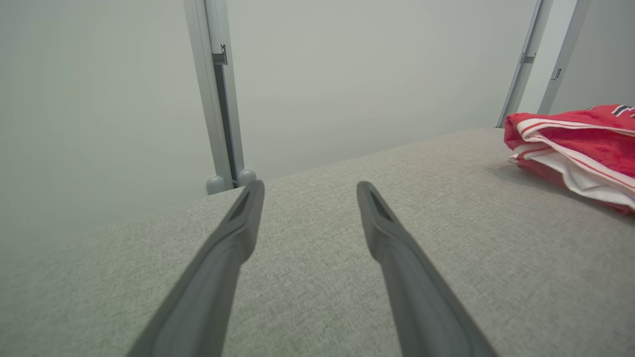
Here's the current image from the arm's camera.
For the jersey located at (585, 144) and the bench located at (496, 248), whose distance to the camera is larger?
a) the bench b) the jersey
b
Distance from camera: which is greater, the spot at (261, 69) or the spot at (535, 215)?
a) the spot at (261, 69) b) the spot at (535, 215)
a
Along the viewing direction, how far away is the spot at (585, 152)?
a) 227 mm b) 414 mm
a
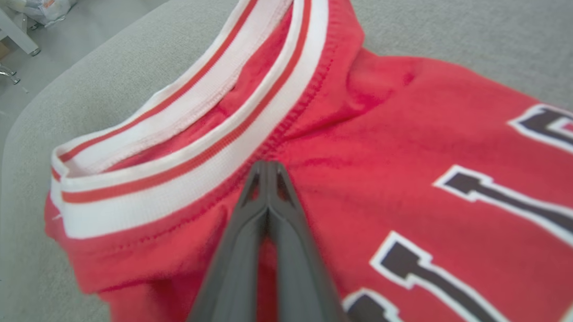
For the spot at (25, 159) and the spot at (545, 67), whose distance to the camera is larger?
a) the spot at (25, 159) b) the spot at (545, 67)
a
Distance from camera: which is greater, the spot at (552, 94) or the spot at (507, 32)?
a) the spot at (507, 32) b) the spot at (552, 94)
a
Along the viewing direction, how far away is the spot at (56, 285)?
a) 74 mm b) 202 mm c) 45 mm d) 122 mm
d
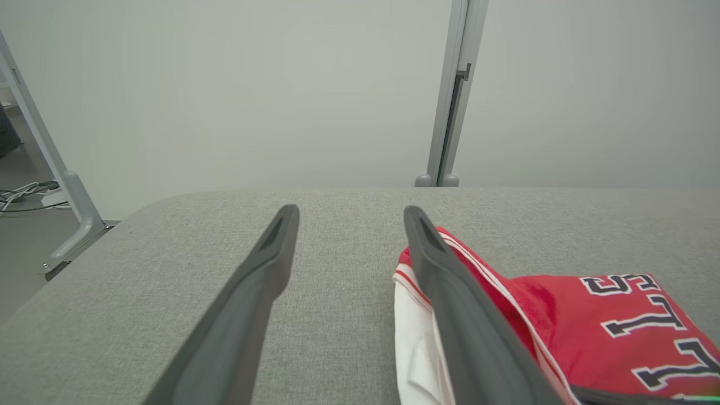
For the spot at (351, 183) and the garment located at (590, 326), whose distance to the camera is larger?
a) the spot at (351, 183) b) the garment located at (590, 326)
a
Distance from camera: which is greater, the spot at (96, 31) or the spot at (467, 286)?
a) the spot at (96, 31) b) the spot at (467, 286)
a
Along the viewing direction, how far away is the grey metal post located at (450, 113)?
a) 1197 mm b) 644 mm c) 4140 mm d) 2226 mm
b
